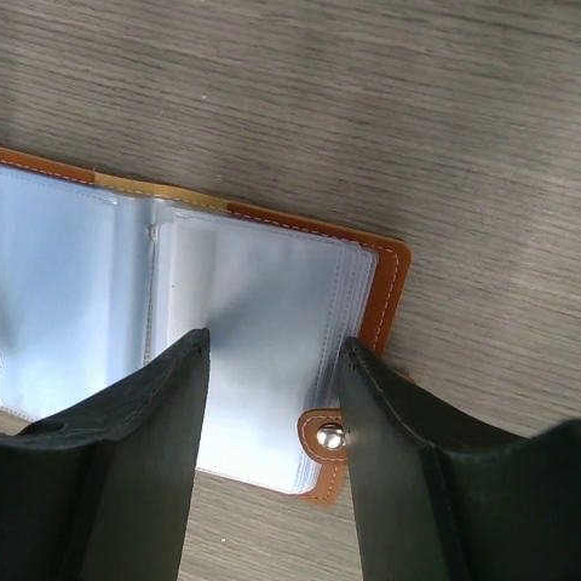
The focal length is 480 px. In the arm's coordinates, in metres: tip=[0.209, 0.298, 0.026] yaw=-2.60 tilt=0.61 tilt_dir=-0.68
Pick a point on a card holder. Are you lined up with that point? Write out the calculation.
Card holder: pixel (86, 269)
Where the gripper would land if it went straight down: (272, 344)
Error right in the picture ≈ -0.062 m
Error up in the picture ≈ 0.021 m
Picture right, in the arm's axes = (cos(yaw), sin(yaw)) = (cos(-2.60), sin(-2.60)) = (-0.857, -0.516)
Picture up, in the arm's axes = (-sin(yaw), cos(yaw)) = (0.516, -0.857)
Move = error right * picture right + error up * picture up = -0.062 * (-0.857, -0.516) + 0.021 * (0.516, -0.857) = (0.064, 0.014) m
New position = tip + move = (0.209, 0.298) + (0.064, 0.014) = (0.273, 0.312) m
Distance to move = sqrt(0.064^2 + 0.014^2) = 0.066 m
Lined up (within 0.02 m)? 0.066 >= 0.02, so no
